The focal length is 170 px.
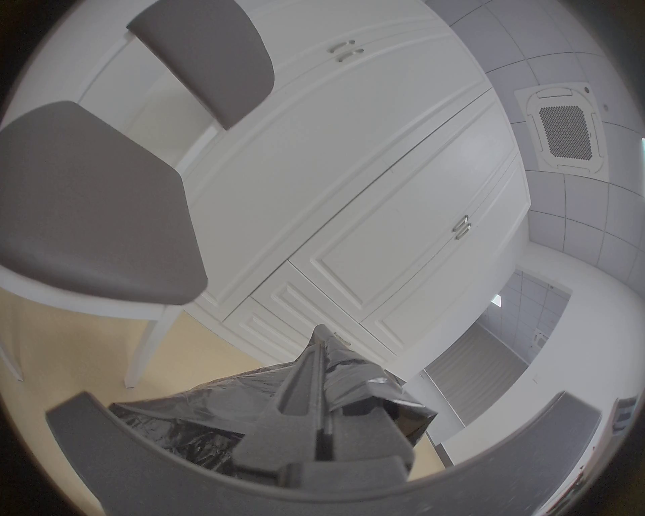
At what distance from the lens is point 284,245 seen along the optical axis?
0.527 m

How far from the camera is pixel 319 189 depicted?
48.8 centimetres

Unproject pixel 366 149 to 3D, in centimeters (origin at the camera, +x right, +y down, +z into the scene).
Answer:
(13.5, -33.1, 46.8)

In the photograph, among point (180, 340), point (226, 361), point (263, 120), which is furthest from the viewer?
point (226, 361)

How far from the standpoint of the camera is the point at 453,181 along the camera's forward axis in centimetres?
54.4

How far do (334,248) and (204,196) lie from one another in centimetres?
43.3

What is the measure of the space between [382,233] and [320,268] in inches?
9.49

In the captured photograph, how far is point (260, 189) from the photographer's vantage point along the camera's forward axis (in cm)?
46.1

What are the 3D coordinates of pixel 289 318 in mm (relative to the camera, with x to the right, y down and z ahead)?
(-122, 220, 615)

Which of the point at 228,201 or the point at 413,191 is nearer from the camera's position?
the point at 228,201

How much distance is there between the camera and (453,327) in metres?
1.737

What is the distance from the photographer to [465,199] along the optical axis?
578 mm

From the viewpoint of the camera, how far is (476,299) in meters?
1.666

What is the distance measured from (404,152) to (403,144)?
0.026 metres

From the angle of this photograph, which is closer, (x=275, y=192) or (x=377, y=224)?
(x=275, y=192)

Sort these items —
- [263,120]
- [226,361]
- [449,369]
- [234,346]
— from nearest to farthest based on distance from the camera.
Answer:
[263,120]
[226,361]
[234,346]
[449,369]

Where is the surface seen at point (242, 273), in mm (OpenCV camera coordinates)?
(-259, 47, 533)

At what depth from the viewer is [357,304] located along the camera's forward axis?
64.8 centimetres

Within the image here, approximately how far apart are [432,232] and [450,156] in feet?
1.009

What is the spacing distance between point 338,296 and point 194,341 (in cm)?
55.1

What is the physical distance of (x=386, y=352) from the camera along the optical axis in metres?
0.782

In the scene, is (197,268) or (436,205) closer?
(197,268)

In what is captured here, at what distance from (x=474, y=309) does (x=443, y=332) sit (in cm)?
54.3
